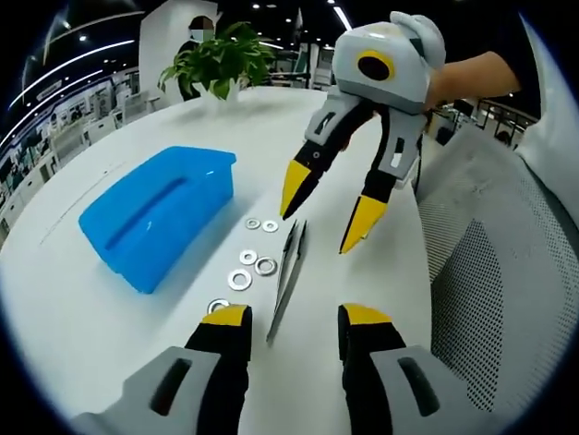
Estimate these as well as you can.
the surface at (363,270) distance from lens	162 mm.
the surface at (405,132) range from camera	122 mm.
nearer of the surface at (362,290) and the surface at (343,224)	The surface at (362,290).
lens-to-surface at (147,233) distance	114 mm.
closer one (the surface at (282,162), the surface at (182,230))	The surface at (182,230).
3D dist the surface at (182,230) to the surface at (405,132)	205 mm.
